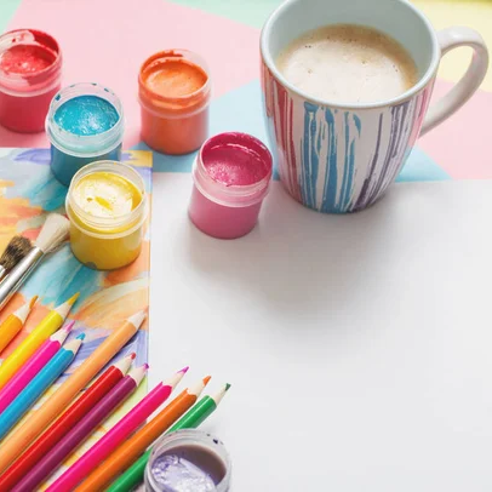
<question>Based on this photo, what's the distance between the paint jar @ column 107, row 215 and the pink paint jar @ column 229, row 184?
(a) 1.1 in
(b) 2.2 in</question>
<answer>(b)</answer>
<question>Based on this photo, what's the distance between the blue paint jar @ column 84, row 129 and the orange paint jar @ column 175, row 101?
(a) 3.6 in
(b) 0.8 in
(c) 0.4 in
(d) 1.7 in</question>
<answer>(d)</answer>
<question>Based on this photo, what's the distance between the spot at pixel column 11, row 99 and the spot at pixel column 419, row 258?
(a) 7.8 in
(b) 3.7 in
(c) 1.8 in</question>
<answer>(a)</answer>
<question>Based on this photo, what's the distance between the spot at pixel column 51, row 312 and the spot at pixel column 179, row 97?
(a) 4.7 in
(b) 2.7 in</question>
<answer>(a)</answer>
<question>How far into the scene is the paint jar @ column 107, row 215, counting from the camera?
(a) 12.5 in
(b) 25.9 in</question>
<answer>(b)</answer>
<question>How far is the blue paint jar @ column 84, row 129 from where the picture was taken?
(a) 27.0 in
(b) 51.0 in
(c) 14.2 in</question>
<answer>(a)</answer>
